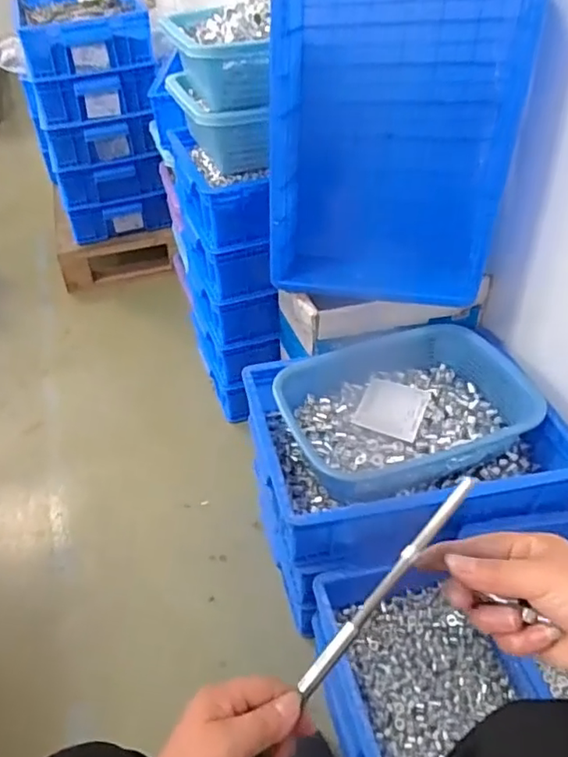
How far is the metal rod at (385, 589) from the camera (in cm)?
39.4
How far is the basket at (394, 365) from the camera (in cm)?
85.9
